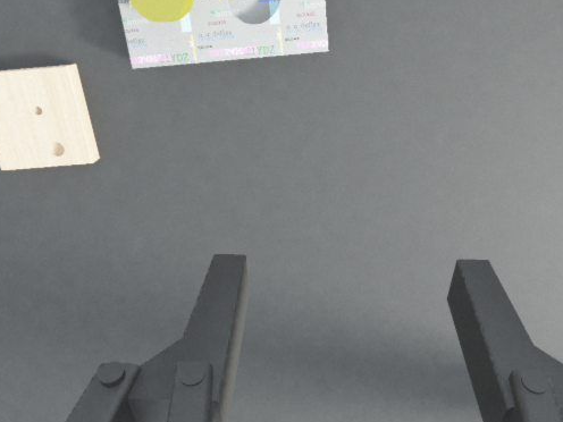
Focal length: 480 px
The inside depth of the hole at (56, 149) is 0.4 centimetres.
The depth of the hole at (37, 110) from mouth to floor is 0.4 centimetres.
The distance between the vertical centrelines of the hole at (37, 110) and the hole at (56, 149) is 2.6 centimetres.
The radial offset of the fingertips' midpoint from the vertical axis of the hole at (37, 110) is 18.1 centimetres.
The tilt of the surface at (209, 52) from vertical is 90 degrees.
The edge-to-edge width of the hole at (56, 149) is 1.0 centimetres.
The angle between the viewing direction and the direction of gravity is 23 degrees.
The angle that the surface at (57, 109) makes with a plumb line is 90 degrees.
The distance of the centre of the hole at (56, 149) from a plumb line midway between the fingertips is 17.5 centimetres.
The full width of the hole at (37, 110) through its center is 0.6 centimetres.
